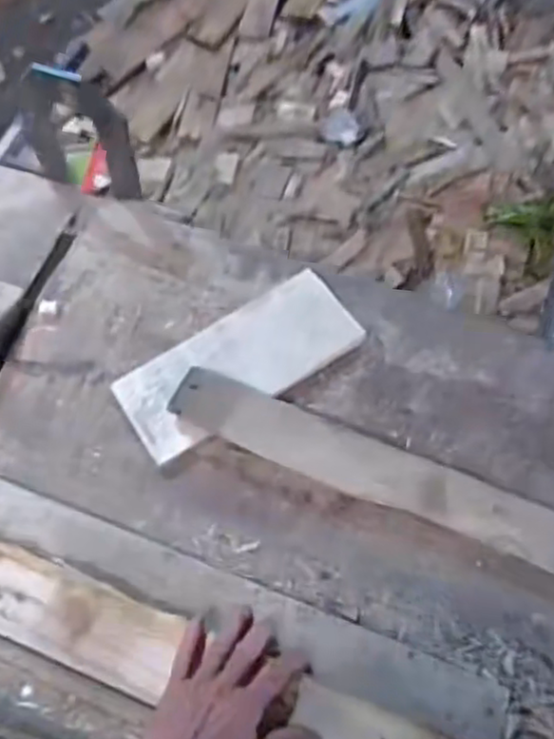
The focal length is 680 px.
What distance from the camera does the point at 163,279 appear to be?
855 millimetres

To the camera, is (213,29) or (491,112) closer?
(491,112)

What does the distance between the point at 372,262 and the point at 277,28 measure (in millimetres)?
808

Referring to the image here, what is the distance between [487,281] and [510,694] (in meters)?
1.02

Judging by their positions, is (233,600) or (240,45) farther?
(240,45)

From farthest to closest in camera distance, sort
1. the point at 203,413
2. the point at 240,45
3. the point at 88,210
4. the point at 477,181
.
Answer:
the point at 240,45
the point at 477,181
the point at 88,210
the point at 203,413

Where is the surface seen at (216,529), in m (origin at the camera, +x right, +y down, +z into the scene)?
(-0.066, 0.170, 0.724)

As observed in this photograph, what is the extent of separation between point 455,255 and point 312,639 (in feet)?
3.42

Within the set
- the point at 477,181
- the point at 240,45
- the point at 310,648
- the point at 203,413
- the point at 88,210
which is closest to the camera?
the point at 310,648

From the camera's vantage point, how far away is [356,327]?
0.81 metres

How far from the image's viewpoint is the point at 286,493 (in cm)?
74.2

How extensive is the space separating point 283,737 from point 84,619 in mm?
210

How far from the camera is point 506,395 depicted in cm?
78.8

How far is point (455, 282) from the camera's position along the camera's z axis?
152.6 centimetres

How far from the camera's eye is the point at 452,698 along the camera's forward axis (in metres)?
0.64

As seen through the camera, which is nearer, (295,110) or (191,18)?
(295,110)

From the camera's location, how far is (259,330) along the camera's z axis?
805 millimetres

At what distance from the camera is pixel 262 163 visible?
1.70m

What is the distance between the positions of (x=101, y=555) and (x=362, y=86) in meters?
1.43

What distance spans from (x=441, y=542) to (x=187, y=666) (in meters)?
0.28

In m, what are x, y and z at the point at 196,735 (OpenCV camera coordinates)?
(-0.066, 0.294, 0.546)

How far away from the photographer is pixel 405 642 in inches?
26.03

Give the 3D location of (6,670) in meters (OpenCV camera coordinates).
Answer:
(-0.250, 0.276, 0.612)
